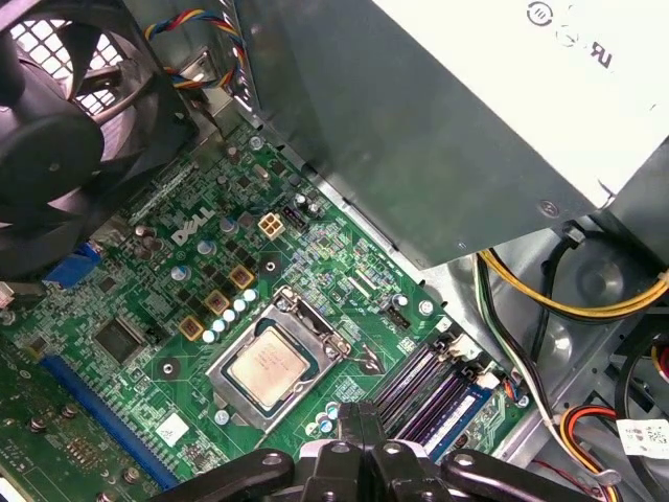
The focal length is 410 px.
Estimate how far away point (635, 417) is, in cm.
23.3
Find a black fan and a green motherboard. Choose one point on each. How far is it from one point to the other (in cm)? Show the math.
Black fan: pixel (73, 166), depth ≈ 13.6 cm
Green motherboard: pixel (233, 230), depth ≈ 22.7 cm
Gap across the image ≈ 3.5 cm
Depth gap = 22.7 − 13.6 = 9.1 cm
Distance = √(gap across the image² + depth gap²) = √(3.5² + 9.1²) = 9.7 cm
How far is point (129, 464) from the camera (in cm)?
19.1
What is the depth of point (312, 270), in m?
0.227
